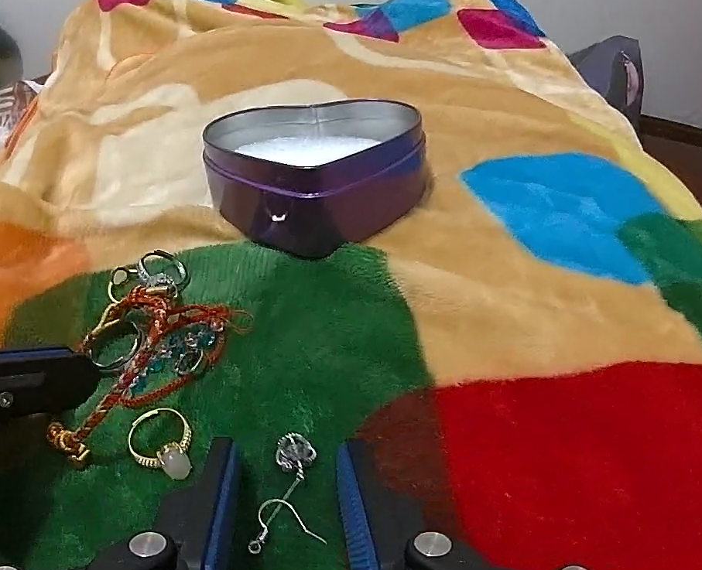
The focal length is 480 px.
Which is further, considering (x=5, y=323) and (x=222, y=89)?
(x=222, y=89)

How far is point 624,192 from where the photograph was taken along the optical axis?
212 mm

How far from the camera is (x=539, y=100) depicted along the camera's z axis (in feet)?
0.978

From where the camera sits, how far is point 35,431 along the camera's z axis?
0.120 meters

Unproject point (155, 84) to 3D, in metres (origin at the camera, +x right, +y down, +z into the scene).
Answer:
(-0.144, -0.160, 0.327)

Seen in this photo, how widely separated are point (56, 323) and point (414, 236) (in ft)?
0.469

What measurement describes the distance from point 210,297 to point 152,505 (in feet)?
0.266

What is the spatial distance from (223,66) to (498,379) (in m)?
0.306

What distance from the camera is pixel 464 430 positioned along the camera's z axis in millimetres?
119

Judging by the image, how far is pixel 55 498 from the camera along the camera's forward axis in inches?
4.14

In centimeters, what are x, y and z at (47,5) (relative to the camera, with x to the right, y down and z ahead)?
(-100.0, -103.3, 121.9)

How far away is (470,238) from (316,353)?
7.9 cm

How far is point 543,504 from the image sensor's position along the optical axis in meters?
0.101

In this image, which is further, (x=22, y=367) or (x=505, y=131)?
(x=505, y=131)

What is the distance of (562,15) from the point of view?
1263 millimetres

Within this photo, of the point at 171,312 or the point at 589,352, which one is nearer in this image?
the point at 589,352

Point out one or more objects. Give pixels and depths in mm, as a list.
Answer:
- silver earring (288, 489): 111 mm
- open purple heart tin (315, 188): 162 mm

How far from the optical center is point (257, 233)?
0.186 meters
